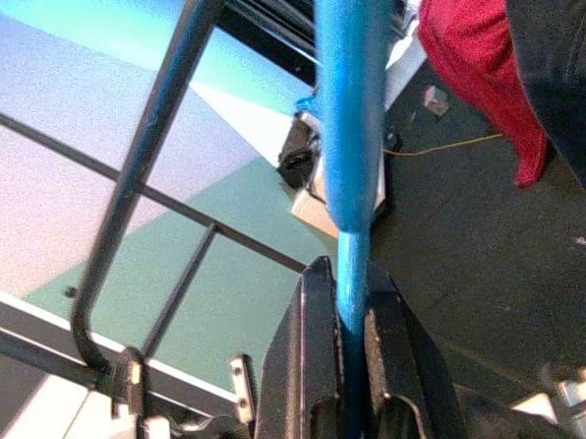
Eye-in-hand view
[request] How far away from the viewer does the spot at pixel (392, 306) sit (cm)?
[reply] approx. 7.9 centimeters
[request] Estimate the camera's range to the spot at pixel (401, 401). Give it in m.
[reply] approx. 0.064 meters
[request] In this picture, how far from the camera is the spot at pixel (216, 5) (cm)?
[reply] approx. 22.6 centimeters
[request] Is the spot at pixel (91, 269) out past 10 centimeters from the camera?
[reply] yes
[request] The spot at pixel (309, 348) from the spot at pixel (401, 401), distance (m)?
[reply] approx. 0.017 meters
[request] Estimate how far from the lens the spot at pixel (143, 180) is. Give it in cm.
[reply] approx. 30.5 centimeters
